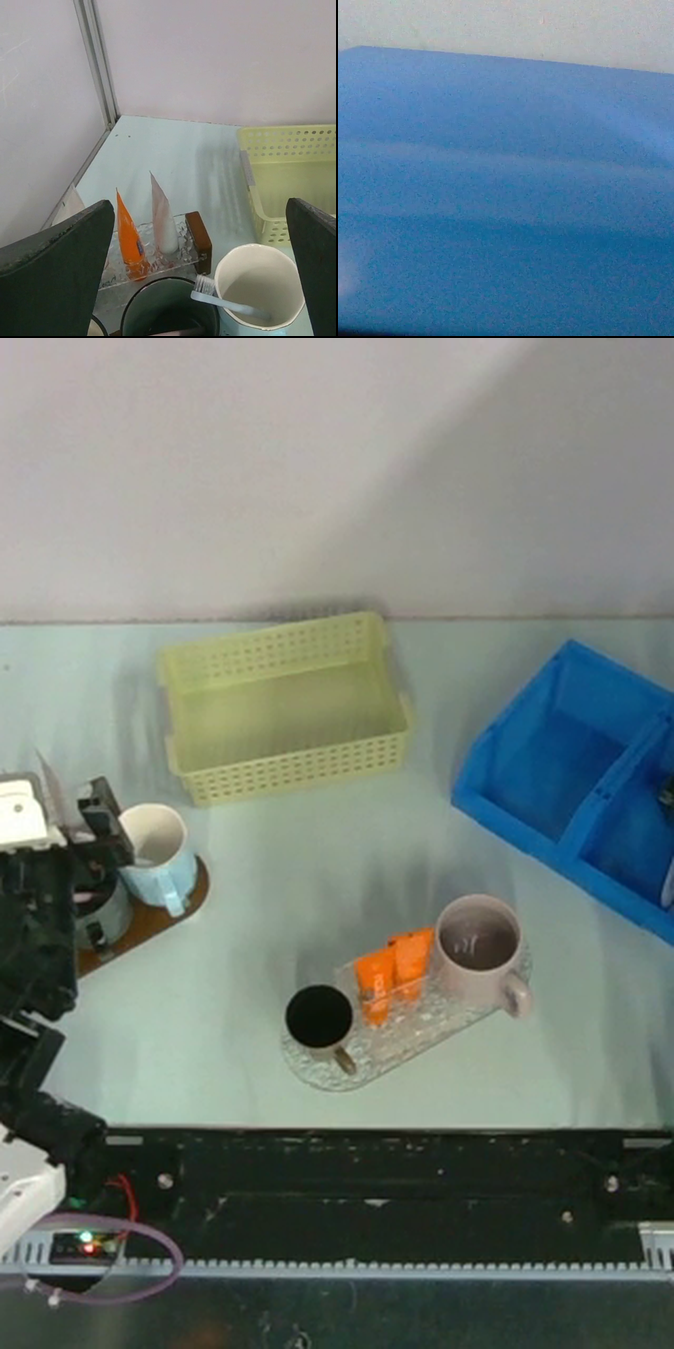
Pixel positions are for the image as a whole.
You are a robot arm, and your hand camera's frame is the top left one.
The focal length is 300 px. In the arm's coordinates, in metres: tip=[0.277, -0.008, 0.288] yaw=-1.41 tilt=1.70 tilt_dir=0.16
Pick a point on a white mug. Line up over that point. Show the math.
White mug: pixel (258, 280)
Going straight down, the gripper lands at: (201, 292)
Gap right in the image ~ 0.059 m
Gap up in the image ~ 0.057 m
Image right, in the arm's axes = (cos(yaw), sin(yaw)) = (cos(-1.41), sin(-1.41)) = (0.160, -0.987)
Image up, in the arm's axes = (-sin(yaw), cos(yaw)) = (0.987, 0.160)
Move = gap right * image right + gap up * image up = 0.059 * (0.160, -0.987) + 0.057 * (0.987, 0.160) = (0.066, -0.049) m
New position = tip + move = (0.277, -0.008) + (0.066, -0.049) = (0.343, -0.057) m
Distance to move = sqrt(0.066**2 + (-0.049)**2) = 0.082 m
Lined up before moving (within 0.02 m)? 0.082 >= 0.02, so no
